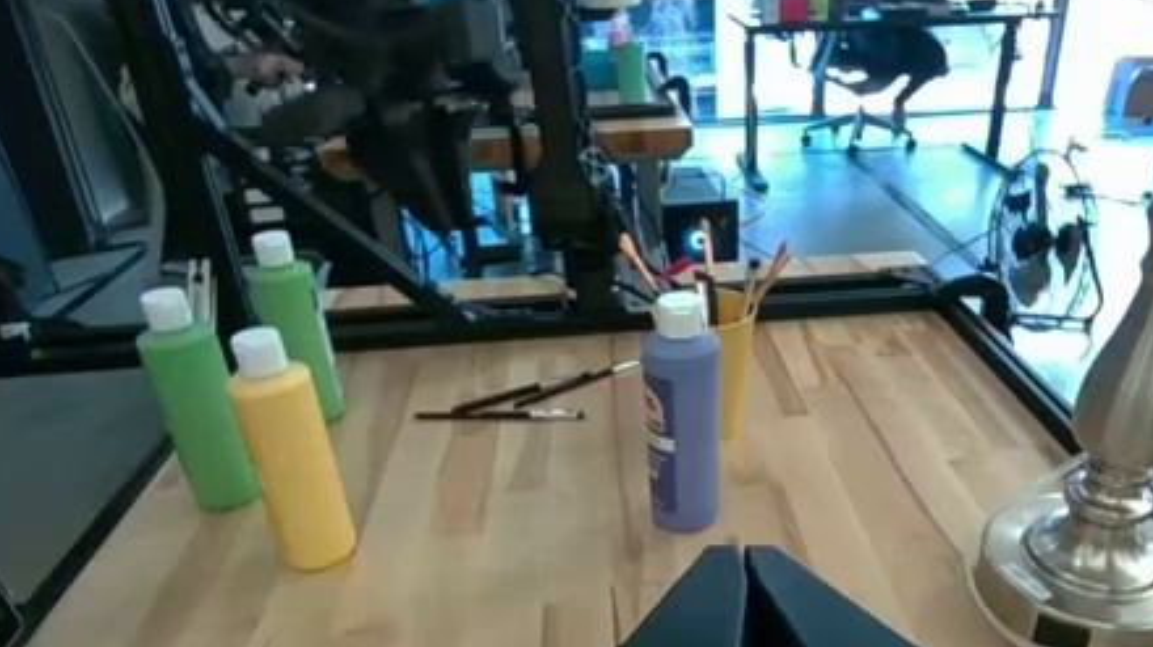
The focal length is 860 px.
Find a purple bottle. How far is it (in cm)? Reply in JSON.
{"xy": [677, 349], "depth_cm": 52.7}
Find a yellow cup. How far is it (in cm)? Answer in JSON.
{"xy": [737, 323], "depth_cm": 63.6}
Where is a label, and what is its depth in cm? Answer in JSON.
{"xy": [661, 412], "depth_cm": 55.1}
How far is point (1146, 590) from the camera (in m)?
0.465
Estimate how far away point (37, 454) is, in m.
2.142
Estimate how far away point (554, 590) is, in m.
0.546
